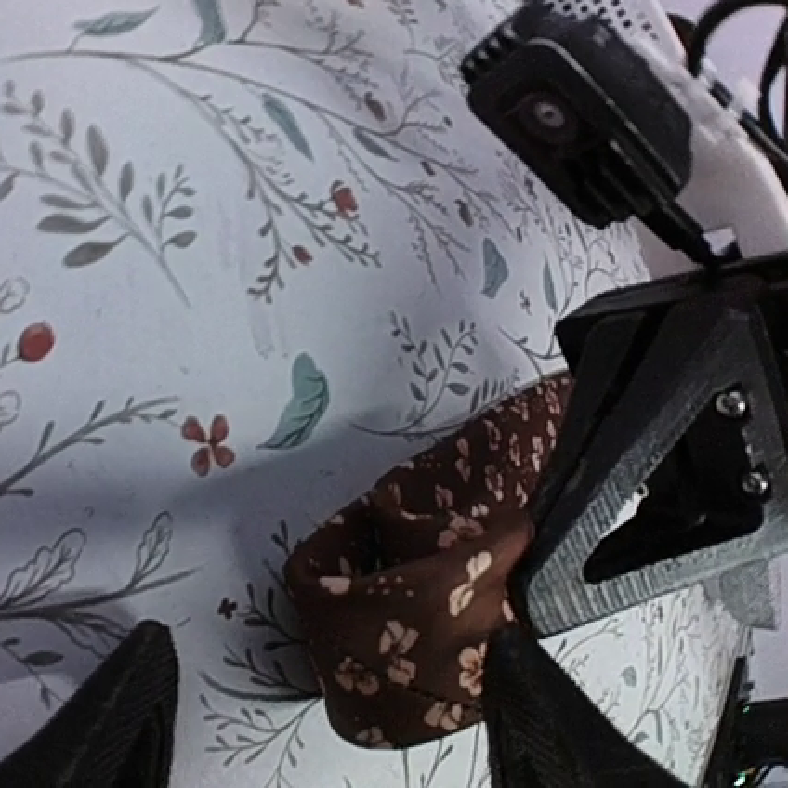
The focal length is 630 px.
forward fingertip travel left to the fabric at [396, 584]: 10 millimeters
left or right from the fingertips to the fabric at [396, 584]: right
